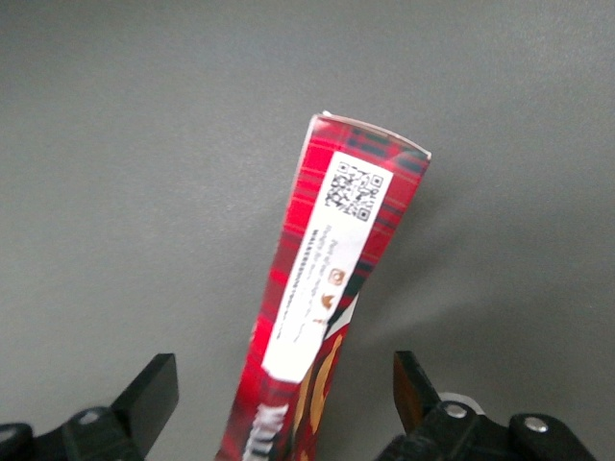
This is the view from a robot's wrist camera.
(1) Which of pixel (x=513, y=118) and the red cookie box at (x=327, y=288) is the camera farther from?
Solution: pixel (x=513, y=118)
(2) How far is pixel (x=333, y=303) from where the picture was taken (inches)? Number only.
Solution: 4.5
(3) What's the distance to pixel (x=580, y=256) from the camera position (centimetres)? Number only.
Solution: 20.8
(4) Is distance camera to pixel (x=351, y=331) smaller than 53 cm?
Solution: yes
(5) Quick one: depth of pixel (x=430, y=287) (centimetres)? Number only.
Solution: 21.9
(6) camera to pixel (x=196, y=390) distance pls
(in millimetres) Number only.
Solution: 239
